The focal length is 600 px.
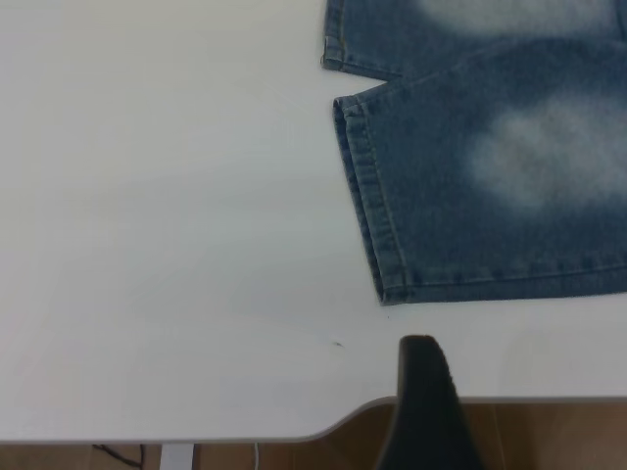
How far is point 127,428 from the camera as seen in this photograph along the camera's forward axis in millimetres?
369

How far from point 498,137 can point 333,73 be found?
0.141m

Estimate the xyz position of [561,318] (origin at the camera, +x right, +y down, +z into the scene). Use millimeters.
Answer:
(154, 49, 386)

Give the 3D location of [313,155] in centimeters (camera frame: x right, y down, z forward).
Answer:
(-0.5, -6.7, 45.6)

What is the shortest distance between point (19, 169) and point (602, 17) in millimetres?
478

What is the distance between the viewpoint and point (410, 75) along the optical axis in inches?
18.79

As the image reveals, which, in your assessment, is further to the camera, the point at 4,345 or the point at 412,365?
the point at 4,345

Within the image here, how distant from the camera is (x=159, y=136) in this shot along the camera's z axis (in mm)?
473

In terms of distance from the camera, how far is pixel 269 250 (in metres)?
0.421

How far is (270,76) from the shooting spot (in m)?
0.491

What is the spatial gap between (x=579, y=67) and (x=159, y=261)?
0.348 metres

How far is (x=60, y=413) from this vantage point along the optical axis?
377 mm

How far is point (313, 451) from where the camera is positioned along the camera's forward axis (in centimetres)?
36.9

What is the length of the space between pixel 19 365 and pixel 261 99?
260 mm

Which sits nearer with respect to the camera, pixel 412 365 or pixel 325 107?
pixel 412 365

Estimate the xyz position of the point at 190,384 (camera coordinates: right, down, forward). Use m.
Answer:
(-0.081, 0.089, 0.379)

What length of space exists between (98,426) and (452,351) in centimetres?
22.3

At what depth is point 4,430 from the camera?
1.230 feet

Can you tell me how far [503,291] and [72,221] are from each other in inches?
12.14

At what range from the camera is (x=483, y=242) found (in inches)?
16.15

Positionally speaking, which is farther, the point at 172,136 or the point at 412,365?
the point at 172,136
